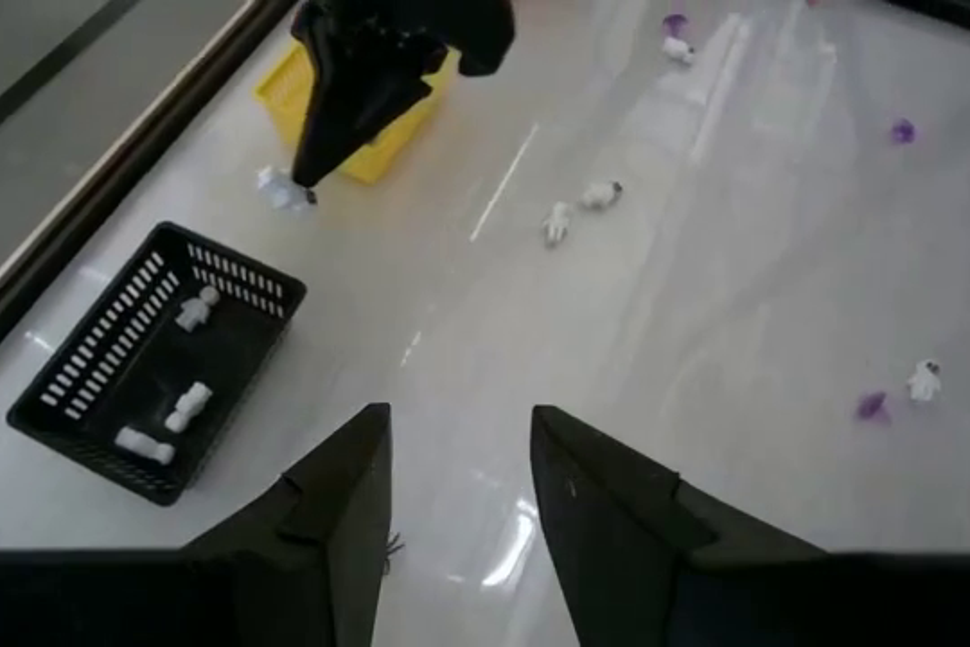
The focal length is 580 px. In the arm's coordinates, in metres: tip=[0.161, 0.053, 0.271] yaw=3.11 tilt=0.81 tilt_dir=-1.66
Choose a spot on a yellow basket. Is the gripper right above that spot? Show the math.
Yellow basket: at (284, 87)
Spot straight below the gripper: (400, 557)
Gap right in the image ≈ -0.098 m
Gap up in the image ≈ 0.344 m
Image right, in the arm's axes = (cos(yaw), sin(yaw)) = (cos(3.11), sin(3.11)) = (-1.000, 0.032)
Image up, in the arm's axes = (-sin(yaw), cos(yaw)) = (-0.032, -1.000)
Move = gap right × image right + gap up × image up = -0.098 × (-1.000, 0.032) + 0.344 × (-0.032, -1.000) = (0.087, -0.347) m
Goal = tip + move = (0.161, 0.053) + (0.087, -0.347) = (0.248, -0.294) m
Length of the move = √(0.087² + (-0.347)²) = 0.358 m
Lined up (within 0.02 m)? 0.358 ≥ 0.02, so no
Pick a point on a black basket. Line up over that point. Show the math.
Black basket: at (128, 362)
Spot straight below the gripper: (400, 557)
Gap right in the image ≈ -0.186 m
Gap up in the image ≈ 0.121 m
Image right, in the arm's axes = (cos(yaw), sin(yaw)) = (cos(3.11), sin(3.11)) = (-1.000, 0.032)
Image up, in the arm's axes = (-sin(yaw), cos(yaw)) = (-0.032, -1.000)
Move = gap right × image right + gap up × image up = -0.186 × (-1.000, 0.032) + 0.121 × (-0.032, -1.000) = (0.182, -0.127) m
Goal = tip + move = (0.161, 0.053) + (0.182, -0.127) = (0.343, -0.074) m
Length of the move = √(0.182² + (-0.127)²) = 0.222 m
Lined up to begin with (within 0.02 m)? 0.222 ≥ 0.02, so no
